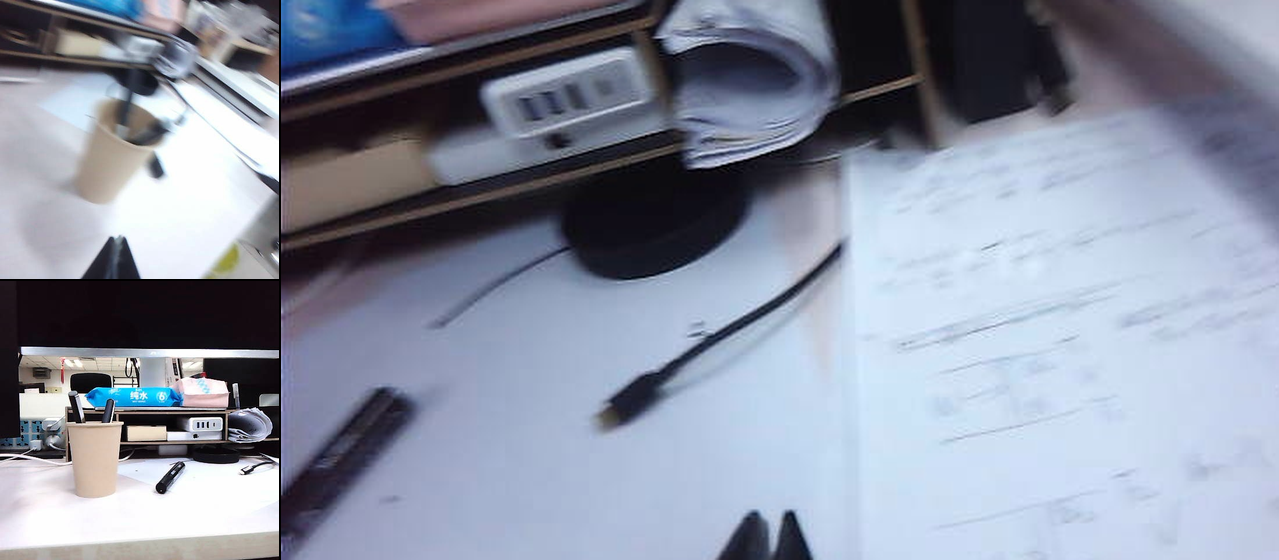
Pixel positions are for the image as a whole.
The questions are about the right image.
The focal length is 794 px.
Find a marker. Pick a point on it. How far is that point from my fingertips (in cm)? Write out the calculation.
Where the fingertips would meet: at (776, 523), depth ≈ 9.6 cm
Marker: at (334, 468), depth ≈ 30.9 cm
Ahead = object depth − fingertip depth = 30.9 − 9.6 = 21.3 cm
Right of the fingertips ≈ -19.1 cm
Down from the fingertips ≈ 6.2 cm
Straight-line distance = √(ahead² + right² + down²) = √(21.3² + (-19.1)² + 6.2²) = 29.3 cm
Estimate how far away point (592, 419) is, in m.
0.315
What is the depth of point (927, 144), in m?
0.431
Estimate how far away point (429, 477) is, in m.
0.309
